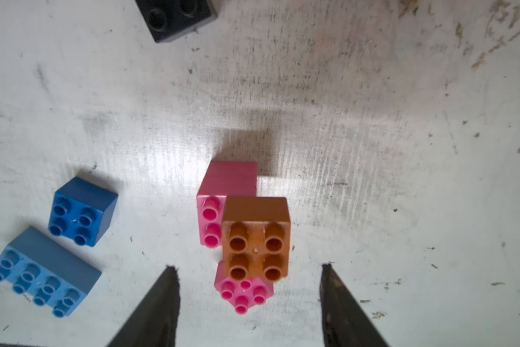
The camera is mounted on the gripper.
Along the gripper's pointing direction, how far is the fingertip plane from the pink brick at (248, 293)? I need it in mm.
52 mm
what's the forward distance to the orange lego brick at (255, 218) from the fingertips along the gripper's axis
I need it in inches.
1.0 in
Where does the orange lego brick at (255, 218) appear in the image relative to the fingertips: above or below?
above
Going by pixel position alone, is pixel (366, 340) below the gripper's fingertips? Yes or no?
yes
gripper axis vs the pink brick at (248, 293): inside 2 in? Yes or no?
no
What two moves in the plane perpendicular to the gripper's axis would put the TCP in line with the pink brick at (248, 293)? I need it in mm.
3 mm to the left / 82 mm down
